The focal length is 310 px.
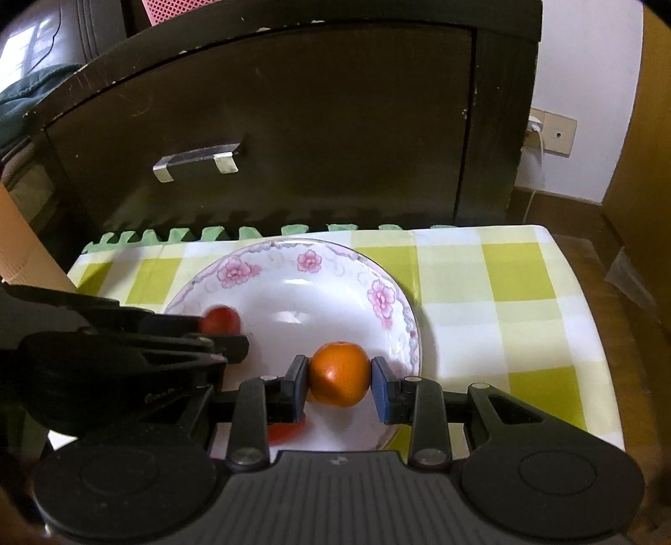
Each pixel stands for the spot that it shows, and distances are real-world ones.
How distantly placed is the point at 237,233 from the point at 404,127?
0.660 feet

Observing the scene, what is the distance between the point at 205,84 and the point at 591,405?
37.4cm

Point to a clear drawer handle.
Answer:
(226, 163)

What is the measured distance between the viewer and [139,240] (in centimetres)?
33.7

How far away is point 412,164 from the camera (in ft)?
0.756

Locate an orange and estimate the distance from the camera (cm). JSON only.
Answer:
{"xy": [341, 375], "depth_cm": 13.1}

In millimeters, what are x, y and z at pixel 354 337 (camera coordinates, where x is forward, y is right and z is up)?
(207, 10, -30)

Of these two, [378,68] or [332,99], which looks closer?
[378,68]

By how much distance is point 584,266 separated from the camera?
597 millimetres

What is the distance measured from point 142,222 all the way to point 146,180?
2.70 inches

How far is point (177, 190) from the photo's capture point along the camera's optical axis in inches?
11.00

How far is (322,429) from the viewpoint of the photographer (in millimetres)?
172

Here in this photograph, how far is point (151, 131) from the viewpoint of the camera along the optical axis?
225mm

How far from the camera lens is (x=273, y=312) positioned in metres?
0.227

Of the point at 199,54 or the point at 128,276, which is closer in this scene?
the point at 199,54

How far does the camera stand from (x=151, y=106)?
0.205 m

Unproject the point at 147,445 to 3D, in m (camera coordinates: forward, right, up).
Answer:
(0.053, -0.042, -0.034)

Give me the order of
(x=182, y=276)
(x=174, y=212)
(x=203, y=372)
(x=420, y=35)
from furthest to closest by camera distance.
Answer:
(x=174, y=212) → (x=182, y=276) → (x=420, y=35) → (x=203, y=372)

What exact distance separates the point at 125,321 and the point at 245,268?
0.349ft

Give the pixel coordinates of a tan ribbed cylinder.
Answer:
(25,247)
